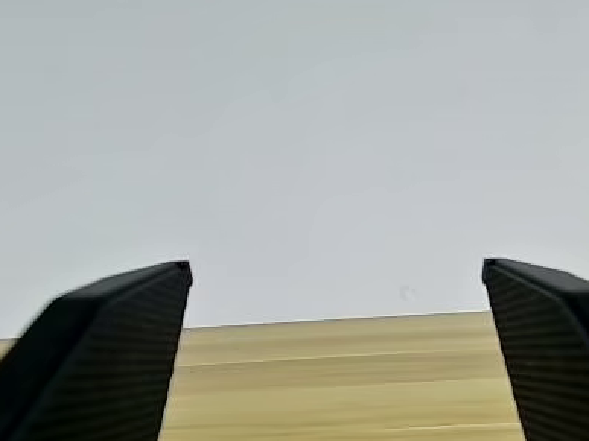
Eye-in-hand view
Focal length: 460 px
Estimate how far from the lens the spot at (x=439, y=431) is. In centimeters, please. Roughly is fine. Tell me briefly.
From where the picture was taken, the spot at (x=439, y=431) is about 40 centimeters away.

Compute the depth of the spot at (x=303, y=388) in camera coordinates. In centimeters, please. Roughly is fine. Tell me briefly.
Looking through the camera, the spot at (x=303, y=388) is about 51 centimeters away.

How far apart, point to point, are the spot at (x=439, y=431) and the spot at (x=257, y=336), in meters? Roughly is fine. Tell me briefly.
The spot at (x=439, y=431) and the spot at (x=257, y=336) are 0.35 meters apart.

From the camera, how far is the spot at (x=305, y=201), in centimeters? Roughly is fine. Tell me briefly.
The spot at (x=305, y=201) lies at roughly 69 centimeters from the camera.

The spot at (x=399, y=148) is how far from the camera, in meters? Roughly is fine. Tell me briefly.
The camera is separated from the spot at (x=399, y=148) by 0.68 meters.

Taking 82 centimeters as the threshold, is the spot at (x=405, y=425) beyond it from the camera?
no

